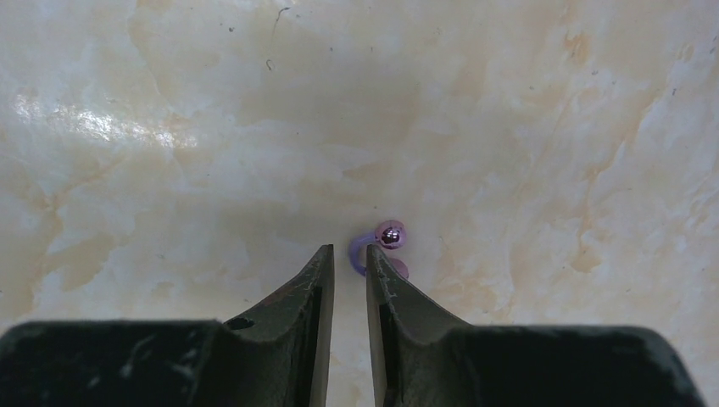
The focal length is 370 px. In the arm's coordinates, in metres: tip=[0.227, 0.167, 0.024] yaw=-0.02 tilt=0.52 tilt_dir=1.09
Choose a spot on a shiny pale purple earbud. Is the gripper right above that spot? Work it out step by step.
Shiny pale purple earbud: pixel (387, 235)
Spot straight below the gripper: (343, 241)
Error right in the picture ≈ 0.020 m
Error up in the picture ≈ 0.000 m
Picture right, in the arm's axes = (cos(yaw), sin(yaw)) = (cos(-0.02), sin(-0.02)) = (1.000, -0.020)
Picture up, in the arm's axes = (-sin(yaw), cos(yaw)) = (0.020, 1.000)
Move = error right × picture right + error up × picture up = 0.020 × (1.000, -0.020) + 0.000 × (0.020, 1.000) = (0.020, 0.000) m
New position = tip + move = (0.227, 0.167) + (0.020, 0.000) = (0.247, 0.167) m
Distance to move = √(0.020² + 0.000²) = 0.02000 m
Lined up (within 0.02 m)? 0.02000 ≥ 0.02, so no
